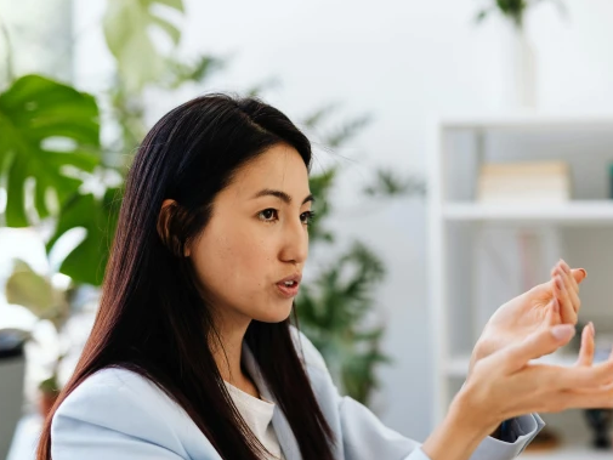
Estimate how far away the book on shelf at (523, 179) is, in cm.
254.3
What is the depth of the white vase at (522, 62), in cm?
257.6
